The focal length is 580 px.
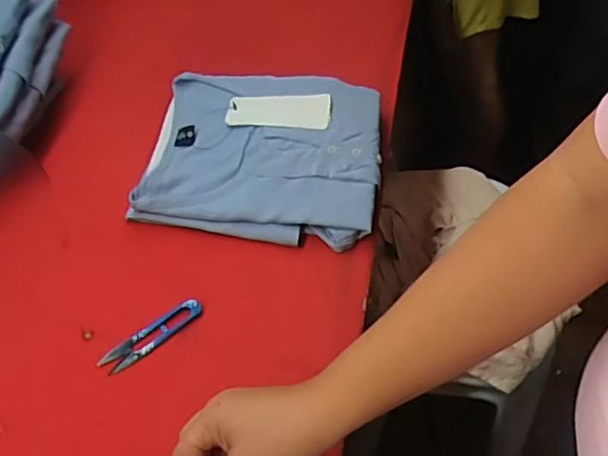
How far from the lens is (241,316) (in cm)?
56.3

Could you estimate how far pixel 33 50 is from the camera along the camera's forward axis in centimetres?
65.5

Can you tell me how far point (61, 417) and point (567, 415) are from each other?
1.020m

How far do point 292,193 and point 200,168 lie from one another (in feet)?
0.366

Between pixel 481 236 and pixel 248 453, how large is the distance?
0.724ft

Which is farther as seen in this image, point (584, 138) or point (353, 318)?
point (353, 318)

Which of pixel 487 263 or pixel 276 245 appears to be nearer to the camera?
pixel 487 263

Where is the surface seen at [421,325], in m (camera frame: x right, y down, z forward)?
(0.080, 0.066, 0.393)

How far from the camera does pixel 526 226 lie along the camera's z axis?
0.371m

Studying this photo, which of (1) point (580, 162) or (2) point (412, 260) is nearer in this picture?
(1) point (580, 162)

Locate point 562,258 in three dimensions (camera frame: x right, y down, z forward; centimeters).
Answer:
(16.5, 2.0, 37.1)

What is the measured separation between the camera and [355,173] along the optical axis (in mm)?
636

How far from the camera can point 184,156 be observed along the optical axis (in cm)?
66.5

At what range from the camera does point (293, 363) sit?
533 mm

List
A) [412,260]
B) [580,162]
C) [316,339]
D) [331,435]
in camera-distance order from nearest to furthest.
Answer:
1. [580,162]
2. [331,435]
3. [316,339]
4. [412,260]

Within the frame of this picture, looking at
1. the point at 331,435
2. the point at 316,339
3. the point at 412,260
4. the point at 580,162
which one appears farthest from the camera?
the point at 412,260

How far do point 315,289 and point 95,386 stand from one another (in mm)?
222

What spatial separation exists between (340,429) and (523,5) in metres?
1.060

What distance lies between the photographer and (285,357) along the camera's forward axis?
53.6 centimetres

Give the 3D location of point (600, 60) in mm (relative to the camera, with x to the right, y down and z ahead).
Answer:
(713, -403, 1392)

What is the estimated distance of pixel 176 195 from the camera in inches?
24.98

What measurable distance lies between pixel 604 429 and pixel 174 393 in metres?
0.345

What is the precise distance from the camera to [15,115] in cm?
64.1
